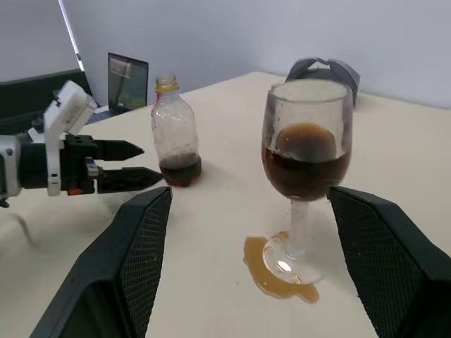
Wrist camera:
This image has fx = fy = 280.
- The bottle length, in cm?
- 14.0 centimetres
- Pick the farther one: the laptop seen at (127, 72) or the drink seen at (303, 167).
- the laptop
- Can I get the width of the bottle, in cm?
- 5.5 centimetres
- Any idea how far the laptop seen at (127, 72) is from the drink seen at (303, 167), in cm?
- 87.4 centimetres
